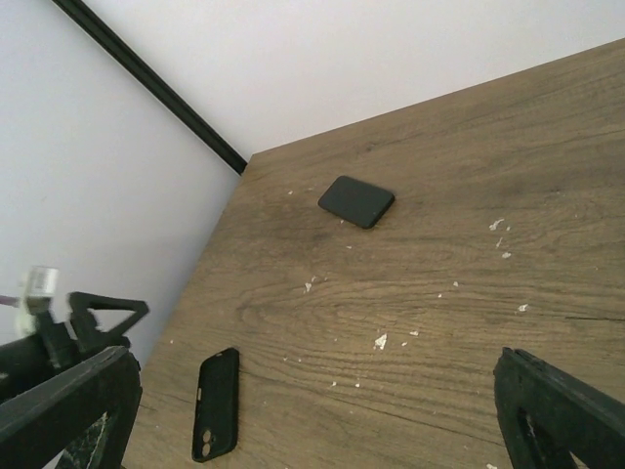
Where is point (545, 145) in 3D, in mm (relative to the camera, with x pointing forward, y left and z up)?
(477, -297, 113)

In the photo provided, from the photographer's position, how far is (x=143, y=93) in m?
0.839

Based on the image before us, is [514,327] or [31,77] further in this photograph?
[31,77]

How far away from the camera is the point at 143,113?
32.91 inches

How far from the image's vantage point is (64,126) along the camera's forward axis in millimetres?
714

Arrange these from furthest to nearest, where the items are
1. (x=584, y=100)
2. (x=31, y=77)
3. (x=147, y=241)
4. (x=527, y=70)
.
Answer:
1. (x=147, y=241)
2. (x=31, y=77)
3. (x=527, y=70)
4. (x=584, y=100)

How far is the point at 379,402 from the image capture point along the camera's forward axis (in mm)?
420

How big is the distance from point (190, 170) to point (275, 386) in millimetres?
593

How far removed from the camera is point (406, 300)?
1.547 feet

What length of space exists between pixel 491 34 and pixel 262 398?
61.2 centimetres

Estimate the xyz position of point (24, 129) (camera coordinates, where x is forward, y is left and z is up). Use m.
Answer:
(0.667, 0.506, 0.186)

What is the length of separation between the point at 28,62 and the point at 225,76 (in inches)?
13.65

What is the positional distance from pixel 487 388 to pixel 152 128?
0.814 meters

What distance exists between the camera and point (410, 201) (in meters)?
0.561

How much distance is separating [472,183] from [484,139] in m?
0.081

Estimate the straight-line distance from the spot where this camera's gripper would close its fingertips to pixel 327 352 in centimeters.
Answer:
42.1

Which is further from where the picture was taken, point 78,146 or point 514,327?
point 78,146

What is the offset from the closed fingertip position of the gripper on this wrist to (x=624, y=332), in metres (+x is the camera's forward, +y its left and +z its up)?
(0.230, -0.269, -0.050)

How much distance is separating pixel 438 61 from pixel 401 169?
18.5cm

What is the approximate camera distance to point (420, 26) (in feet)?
1.874

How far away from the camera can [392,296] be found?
19.21 inches

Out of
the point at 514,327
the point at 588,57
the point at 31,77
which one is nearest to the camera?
the point at 514,327

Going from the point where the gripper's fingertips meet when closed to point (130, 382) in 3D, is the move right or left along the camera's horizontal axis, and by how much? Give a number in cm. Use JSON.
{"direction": "left", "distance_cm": 4.5}

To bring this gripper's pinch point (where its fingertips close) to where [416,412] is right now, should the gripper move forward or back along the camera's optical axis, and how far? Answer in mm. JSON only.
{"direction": "forward", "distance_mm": 294}

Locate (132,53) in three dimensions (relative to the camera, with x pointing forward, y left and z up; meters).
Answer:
(0.799, 0.378, 0.384)

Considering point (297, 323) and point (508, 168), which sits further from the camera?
point (297, 323)

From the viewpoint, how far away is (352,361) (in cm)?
46.9
